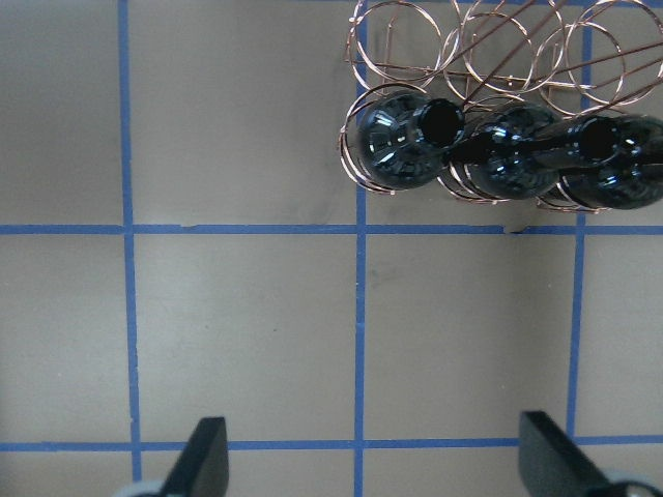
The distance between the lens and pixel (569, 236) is 20.5 inches.
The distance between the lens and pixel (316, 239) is 20.1 inches.
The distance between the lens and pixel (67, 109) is 19.3 inches.
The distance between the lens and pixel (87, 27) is 19.0 inches.
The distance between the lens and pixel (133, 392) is 20.4 inches.
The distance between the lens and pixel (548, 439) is 4.9 inches.
